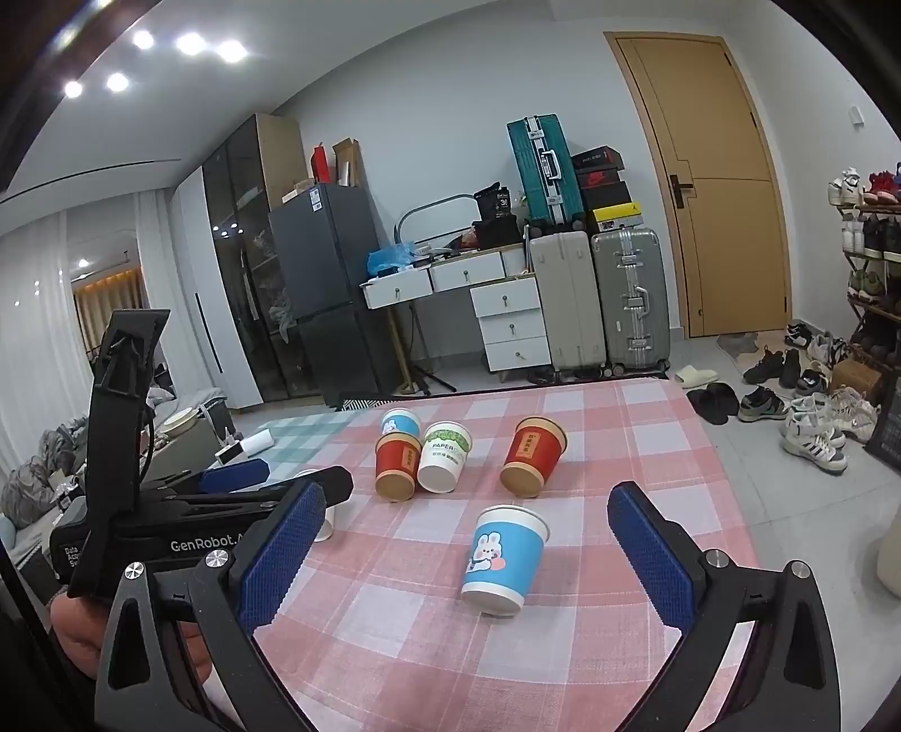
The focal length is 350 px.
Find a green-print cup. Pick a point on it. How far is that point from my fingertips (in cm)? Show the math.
Where the fingertips would meet: pixel (468, 484), depth ≈ 12.9 cm
Green-print cup: pixel (449, 441), depth ≈ 46.6 cm
Forward = object depth - fingertip depth = 46.6 - 12.9 = 33.7 cm
Right of the fingertips ≈ -2.3 cm
Down from the fingertips ≈ 3.3 cm
Total distance = √(forward² + right² + down²) = √(33.7² + (-2.3)² + 3.3²) = 33.9 cm
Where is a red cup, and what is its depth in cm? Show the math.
Position in the image: (539, 443)
Opposite edges: (510, 491), (551, 420)
Size in pixels = √((551 - 510)² + (491 - 420)²) = 82 px
Physical size ≈ 10.2 cm
Depth = focal length × physical size / size in pixels = 350 × 10.2 / 82 = 43.5 cm
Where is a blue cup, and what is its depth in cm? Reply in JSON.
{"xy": [511, 537], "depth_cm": 27.2}
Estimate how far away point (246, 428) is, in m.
2.33
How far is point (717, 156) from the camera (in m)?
1.41
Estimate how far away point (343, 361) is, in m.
2.15
